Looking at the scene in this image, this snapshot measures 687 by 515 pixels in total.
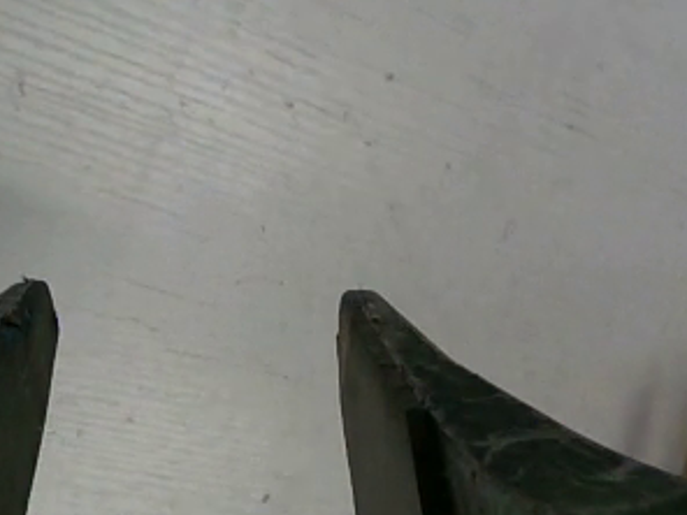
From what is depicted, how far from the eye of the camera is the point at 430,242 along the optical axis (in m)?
0.302

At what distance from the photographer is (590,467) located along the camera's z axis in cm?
8.0

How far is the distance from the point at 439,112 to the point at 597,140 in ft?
0.212

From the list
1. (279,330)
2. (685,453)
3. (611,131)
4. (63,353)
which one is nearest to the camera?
(63,353)

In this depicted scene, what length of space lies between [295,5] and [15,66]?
3.28 inches

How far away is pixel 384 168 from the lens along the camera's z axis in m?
0.288

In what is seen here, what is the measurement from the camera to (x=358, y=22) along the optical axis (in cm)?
27.4

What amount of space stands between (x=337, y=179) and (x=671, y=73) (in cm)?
13.4

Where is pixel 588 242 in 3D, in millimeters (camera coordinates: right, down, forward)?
(84, -6, 332)

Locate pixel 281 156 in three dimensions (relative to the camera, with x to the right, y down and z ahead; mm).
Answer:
(-19, -30, 272)

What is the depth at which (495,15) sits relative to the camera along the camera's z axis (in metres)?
0.295

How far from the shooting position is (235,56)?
0.258m

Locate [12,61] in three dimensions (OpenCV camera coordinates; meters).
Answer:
(-0.087, -0.052, 0.230)

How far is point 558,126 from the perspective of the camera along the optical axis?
1.035 feet

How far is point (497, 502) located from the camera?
0.222 ft

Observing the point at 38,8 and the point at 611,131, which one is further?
the point at 611,131

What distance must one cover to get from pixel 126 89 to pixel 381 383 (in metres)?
0.166

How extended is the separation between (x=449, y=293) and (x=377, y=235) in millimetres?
35

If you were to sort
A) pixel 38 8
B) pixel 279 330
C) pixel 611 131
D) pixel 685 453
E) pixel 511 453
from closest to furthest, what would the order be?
1. pixel 511 453
2. pixel 38 8
3. pixel 279 330
4. pixel 611 131
5. pixel 685 453

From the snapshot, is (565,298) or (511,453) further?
(565,298)

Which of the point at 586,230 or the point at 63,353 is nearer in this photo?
the point at 63,353

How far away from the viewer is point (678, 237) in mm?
350

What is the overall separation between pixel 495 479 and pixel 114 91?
19.6cm
